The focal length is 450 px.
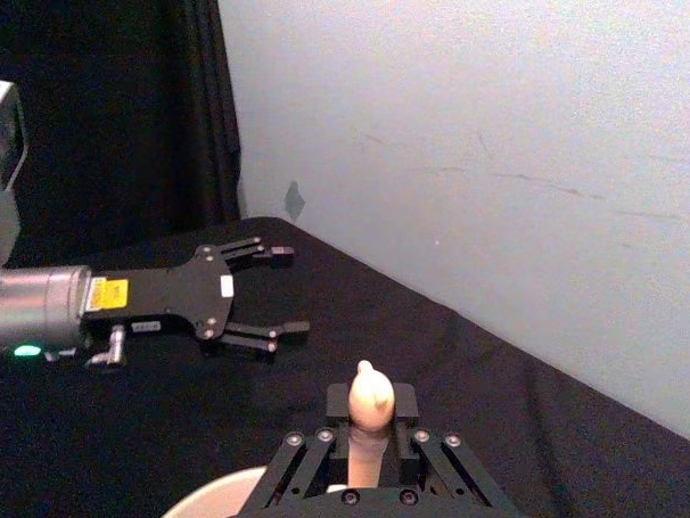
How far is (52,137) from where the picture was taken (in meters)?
0.764

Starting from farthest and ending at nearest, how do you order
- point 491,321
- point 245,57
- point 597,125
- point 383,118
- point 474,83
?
point 245,57 > point 383,118 > point 491,321 > point 474,83 > point 597,125

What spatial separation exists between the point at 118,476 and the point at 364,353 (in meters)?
0.237

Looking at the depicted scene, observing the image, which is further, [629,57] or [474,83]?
[474,83]

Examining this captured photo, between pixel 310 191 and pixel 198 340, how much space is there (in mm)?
471

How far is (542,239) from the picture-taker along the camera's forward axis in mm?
419

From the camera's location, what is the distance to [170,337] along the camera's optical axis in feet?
1.617

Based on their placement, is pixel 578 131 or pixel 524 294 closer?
pixel 578 131

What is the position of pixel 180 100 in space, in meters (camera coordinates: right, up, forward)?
(-0.315, 0.304, 0.856)

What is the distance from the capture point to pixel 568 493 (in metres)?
0.311

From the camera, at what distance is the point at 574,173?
0.378 m

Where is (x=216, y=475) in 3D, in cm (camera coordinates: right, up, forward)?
(-9.4, -15.9, 33.0)

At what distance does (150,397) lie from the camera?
406 mm

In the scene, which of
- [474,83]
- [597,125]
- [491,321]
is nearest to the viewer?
[597,125]

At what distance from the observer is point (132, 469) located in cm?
33.4

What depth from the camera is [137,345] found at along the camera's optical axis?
0.480 m

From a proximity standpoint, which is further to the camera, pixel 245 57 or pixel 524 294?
pixel 245 57

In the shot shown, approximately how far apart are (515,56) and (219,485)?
403 millimetres

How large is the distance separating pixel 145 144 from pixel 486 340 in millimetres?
720

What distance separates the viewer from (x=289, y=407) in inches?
15.54

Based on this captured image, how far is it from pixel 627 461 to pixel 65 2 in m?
0.949

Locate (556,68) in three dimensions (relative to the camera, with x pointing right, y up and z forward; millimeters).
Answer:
(176, 158, 367)

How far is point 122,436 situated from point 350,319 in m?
0.255
